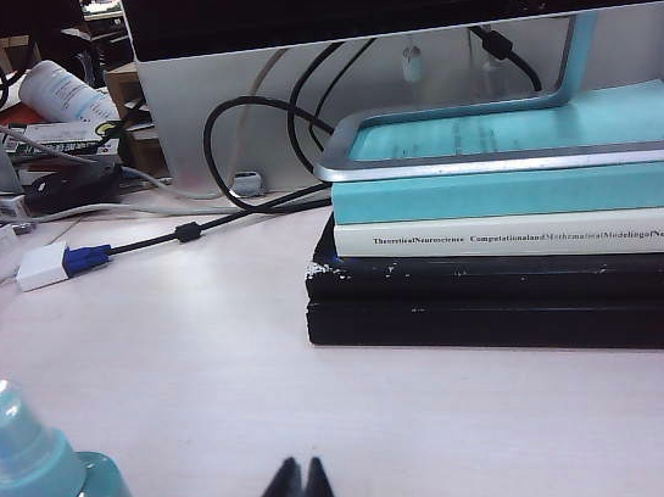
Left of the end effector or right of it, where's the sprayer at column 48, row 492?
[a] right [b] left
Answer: b
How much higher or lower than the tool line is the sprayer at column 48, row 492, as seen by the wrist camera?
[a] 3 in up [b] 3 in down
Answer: b
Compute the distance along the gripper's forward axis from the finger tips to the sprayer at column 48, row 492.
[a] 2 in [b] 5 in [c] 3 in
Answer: a
